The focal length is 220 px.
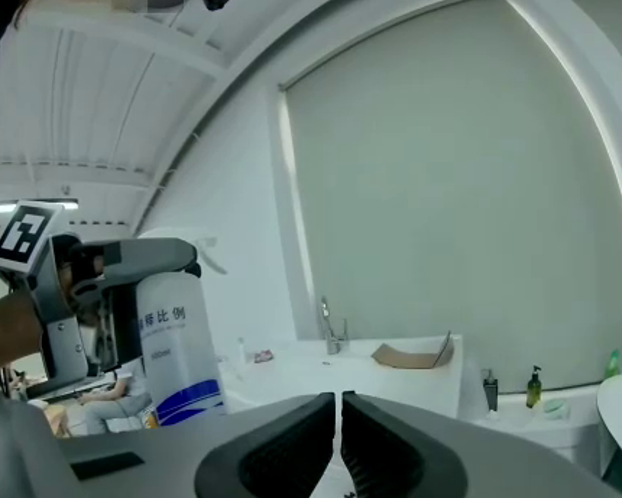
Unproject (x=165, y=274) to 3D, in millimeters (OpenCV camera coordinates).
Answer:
(-124, 18, 171)

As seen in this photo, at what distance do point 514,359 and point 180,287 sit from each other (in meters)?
1.127

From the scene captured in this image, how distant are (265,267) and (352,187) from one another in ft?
2.122

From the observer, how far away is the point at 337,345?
0.876m

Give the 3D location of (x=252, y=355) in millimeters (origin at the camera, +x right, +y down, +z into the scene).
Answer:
(-317, 543, 1047)

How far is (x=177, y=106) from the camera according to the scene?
1.790 m

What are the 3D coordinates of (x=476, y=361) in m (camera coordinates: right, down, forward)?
(0.714, 0.475, 0.704)

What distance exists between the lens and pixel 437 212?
2.805 ft

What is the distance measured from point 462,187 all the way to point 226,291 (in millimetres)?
1540

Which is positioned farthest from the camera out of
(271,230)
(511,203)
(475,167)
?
(271,230)

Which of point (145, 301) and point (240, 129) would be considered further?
point (240, 129)

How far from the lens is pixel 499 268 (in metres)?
0.683

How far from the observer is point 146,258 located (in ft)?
0.533

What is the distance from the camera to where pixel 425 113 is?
0.886 meters

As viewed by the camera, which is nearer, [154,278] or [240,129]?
[154,278]

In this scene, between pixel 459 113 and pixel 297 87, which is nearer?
pixel 459 113

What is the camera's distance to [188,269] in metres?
0.194

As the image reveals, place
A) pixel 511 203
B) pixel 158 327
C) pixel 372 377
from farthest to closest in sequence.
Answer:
pixel 511 203, pixel 372 377, pixel 158 327

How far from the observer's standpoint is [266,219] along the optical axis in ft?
4.099

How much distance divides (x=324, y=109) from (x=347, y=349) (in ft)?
4.425

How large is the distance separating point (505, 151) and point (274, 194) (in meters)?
1.136

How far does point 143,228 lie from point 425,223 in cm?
402.1

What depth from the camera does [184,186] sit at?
2.086 m
